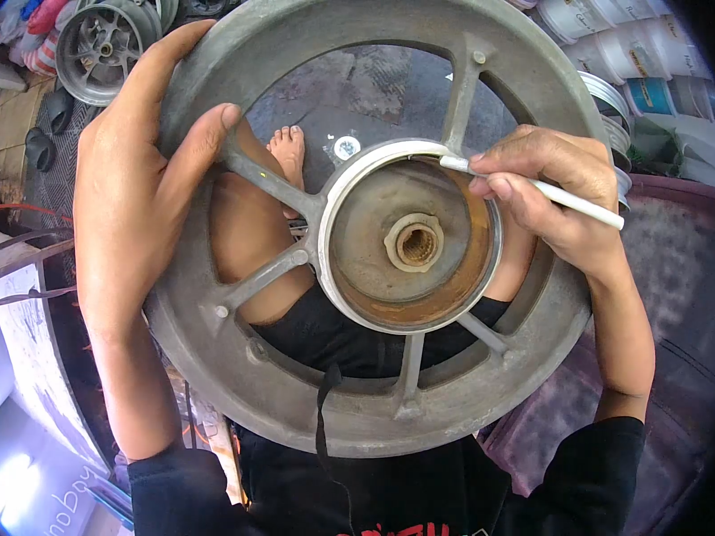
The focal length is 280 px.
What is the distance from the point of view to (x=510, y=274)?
28.5 cm

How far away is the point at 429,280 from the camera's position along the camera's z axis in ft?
0.84

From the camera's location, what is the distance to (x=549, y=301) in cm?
22.8

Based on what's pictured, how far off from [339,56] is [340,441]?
82.1 centimetres

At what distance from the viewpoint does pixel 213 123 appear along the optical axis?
4.24 inches

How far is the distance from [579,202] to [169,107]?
0.712ft

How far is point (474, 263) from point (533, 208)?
0.13 meters

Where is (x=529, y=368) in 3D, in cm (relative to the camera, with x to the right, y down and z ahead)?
(17.5, 10.1, 22.4)

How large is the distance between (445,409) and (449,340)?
9.8 centimetres

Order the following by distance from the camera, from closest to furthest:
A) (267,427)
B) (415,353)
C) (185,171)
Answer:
1. (185,171)
2. (267,427)
3. (415,353)

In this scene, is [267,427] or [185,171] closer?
[185,171]

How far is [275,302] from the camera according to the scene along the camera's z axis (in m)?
0.27

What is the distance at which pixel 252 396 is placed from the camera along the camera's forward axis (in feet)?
0.61

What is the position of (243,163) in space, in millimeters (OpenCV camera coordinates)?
(-73, -68, 157)

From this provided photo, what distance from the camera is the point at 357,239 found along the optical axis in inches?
8.97

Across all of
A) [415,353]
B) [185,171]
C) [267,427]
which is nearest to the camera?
[185,171]

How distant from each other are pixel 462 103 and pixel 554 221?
0.376 feet

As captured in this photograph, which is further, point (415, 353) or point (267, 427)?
point (415, 353)

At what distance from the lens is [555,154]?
0.312ft

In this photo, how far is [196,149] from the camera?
0.10m

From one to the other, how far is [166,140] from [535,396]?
1.19 m

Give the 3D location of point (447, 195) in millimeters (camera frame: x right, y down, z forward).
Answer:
(80, -63, 227)
